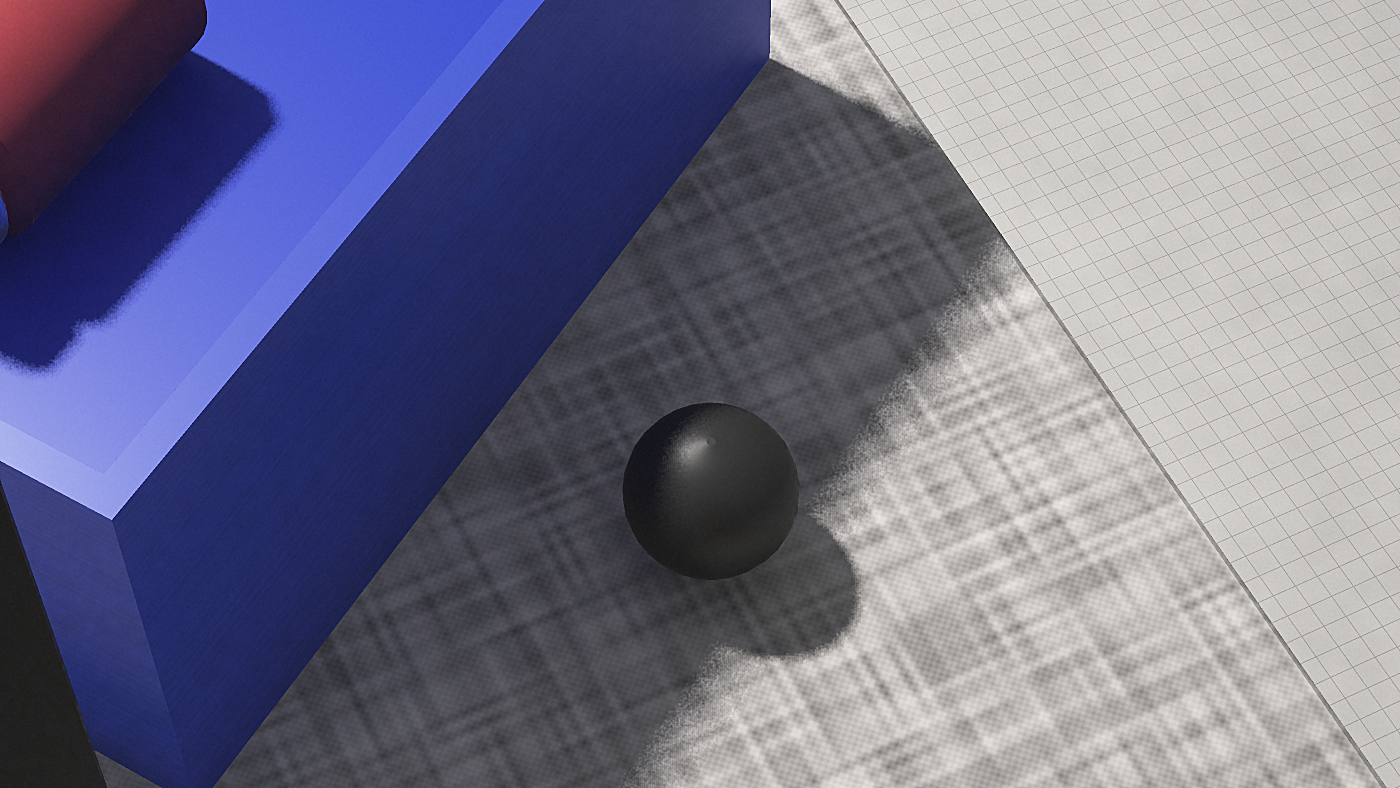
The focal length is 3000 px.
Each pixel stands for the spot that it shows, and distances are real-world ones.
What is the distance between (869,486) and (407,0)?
0.197 m

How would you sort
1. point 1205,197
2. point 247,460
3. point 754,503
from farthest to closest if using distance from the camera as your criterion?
1. point 1205,197
2. point 754,503
3. point 247,460

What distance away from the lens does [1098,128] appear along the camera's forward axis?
5.207 ft

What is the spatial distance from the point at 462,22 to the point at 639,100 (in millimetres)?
95

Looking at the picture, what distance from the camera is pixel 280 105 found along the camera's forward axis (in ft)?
2.594

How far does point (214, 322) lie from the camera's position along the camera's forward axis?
0.750 meters

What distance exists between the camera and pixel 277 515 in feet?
2.118

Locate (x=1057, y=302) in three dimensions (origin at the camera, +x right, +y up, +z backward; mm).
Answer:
(181, 46, -1521)

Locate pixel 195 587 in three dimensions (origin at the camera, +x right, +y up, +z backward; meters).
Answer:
(-0.105, -0.040, -0.624)

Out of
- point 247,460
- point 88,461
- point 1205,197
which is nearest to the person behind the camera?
point 247,460

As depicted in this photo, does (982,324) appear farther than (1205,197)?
No

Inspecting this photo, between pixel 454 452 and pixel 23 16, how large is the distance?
0.493ft

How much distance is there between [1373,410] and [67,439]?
0.897 meters

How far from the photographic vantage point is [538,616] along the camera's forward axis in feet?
2.310

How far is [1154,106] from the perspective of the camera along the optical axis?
62.83 inches

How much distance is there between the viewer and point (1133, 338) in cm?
150.8

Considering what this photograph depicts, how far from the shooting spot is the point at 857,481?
0.726 m

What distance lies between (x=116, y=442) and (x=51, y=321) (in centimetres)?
4.2

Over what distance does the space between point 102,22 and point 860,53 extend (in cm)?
20.1

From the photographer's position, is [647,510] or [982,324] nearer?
[647,510]

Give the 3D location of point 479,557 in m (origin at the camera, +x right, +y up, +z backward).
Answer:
(-0.052, -0.039, -0.713)

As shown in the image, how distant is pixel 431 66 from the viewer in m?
0.798

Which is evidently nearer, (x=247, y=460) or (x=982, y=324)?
(x=247, y=460)
